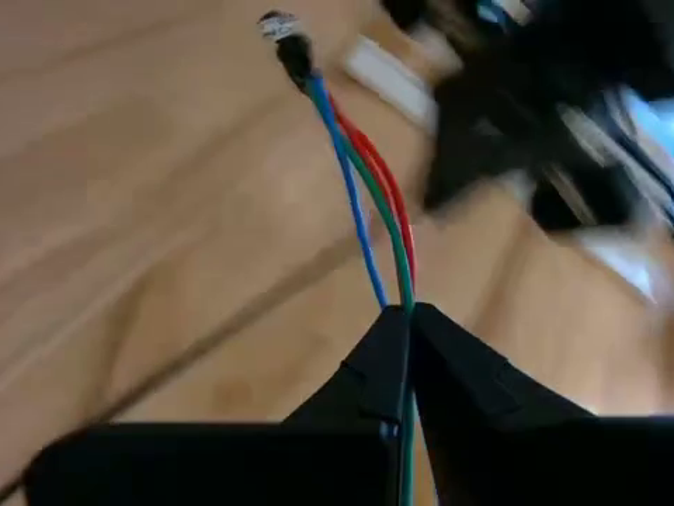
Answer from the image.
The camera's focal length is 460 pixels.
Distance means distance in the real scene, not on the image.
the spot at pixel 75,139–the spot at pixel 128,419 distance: 0.155 m
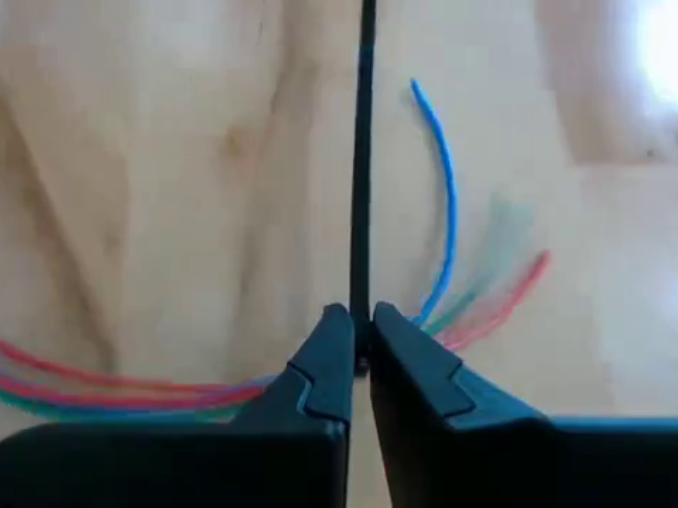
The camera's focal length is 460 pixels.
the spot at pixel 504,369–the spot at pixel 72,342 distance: 0.116 m
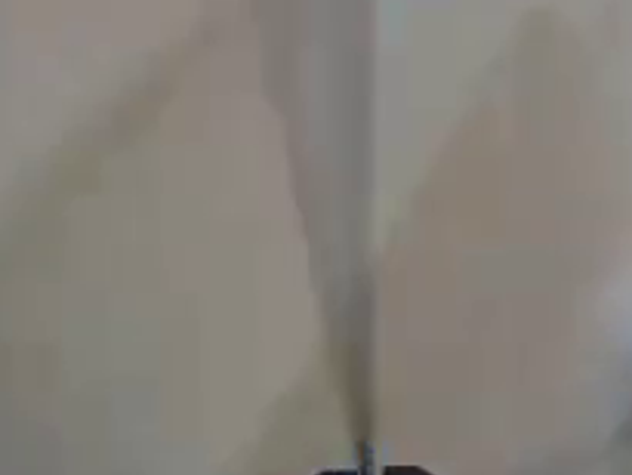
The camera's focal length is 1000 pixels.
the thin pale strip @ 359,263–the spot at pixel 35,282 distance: 0.049 m
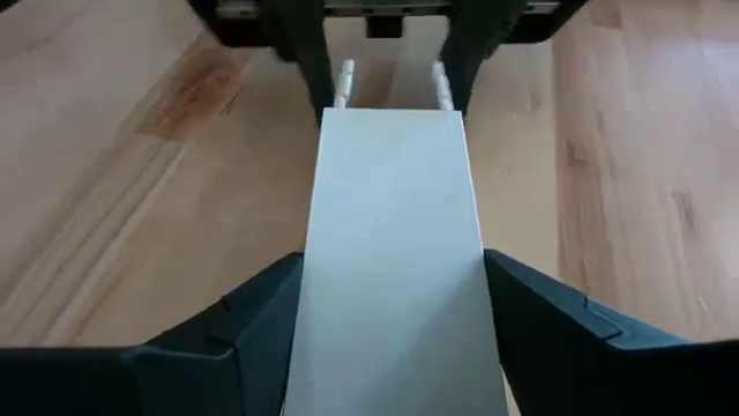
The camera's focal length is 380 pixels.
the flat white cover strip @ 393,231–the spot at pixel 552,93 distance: 0.173 m
